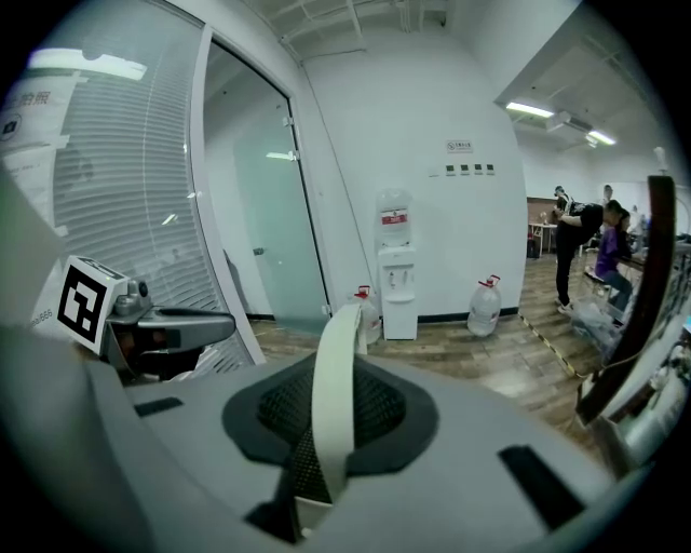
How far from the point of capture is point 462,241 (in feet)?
3.968

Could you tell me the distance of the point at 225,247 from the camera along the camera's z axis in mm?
1992

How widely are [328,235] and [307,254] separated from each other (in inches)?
10.74

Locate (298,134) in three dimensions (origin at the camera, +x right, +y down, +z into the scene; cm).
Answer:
(-32.4, -113.2, 103.7)

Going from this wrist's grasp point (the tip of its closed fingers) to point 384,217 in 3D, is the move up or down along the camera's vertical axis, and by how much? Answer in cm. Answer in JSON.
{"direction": "up", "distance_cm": 48.9}

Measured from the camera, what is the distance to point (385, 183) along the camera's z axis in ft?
4.063

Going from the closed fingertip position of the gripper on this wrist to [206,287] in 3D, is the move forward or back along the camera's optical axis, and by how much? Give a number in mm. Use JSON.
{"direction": "forward", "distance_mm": 337}

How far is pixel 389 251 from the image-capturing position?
1.206 metres

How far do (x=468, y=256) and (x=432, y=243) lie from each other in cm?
36.2

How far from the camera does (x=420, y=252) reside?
4.432 ft

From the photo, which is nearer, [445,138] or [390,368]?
[390,368]

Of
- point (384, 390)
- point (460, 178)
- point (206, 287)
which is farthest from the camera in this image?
point (460, 178)

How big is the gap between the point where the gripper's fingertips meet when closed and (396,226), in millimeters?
1185

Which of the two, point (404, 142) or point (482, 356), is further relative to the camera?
point (404, 142)

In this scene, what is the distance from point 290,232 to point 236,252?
1.084m

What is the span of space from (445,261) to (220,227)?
8.811 feet

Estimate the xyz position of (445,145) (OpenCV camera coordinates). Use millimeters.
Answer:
(880, -1088, 991)

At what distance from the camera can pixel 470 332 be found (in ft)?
4.064

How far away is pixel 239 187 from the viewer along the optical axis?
1.503 m

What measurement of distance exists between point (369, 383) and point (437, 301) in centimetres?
167.3

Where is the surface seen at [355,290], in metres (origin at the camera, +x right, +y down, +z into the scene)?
(0.167, 0.140, 1.642)

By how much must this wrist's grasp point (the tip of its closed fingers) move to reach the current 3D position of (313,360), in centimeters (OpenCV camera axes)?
(-0.8, -0.4, -1.7)

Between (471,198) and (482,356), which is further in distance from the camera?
(471,198)

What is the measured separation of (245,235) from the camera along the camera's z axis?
5.915 ft

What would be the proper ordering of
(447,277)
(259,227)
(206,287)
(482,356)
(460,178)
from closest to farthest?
(206,287) < (482,356) < (460,178) < (447,277) < (259,227)

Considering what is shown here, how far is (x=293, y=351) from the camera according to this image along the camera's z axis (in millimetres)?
1513

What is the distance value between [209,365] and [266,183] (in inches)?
58.74
